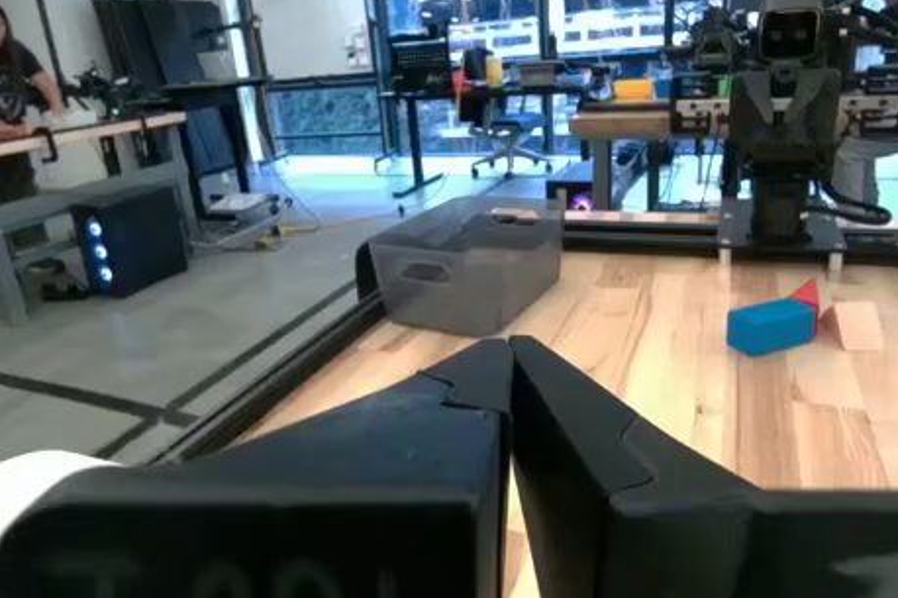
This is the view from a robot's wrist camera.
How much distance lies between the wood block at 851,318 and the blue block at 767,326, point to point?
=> 9.5 centimeters
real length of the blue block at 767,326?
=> 7.4 centimeters
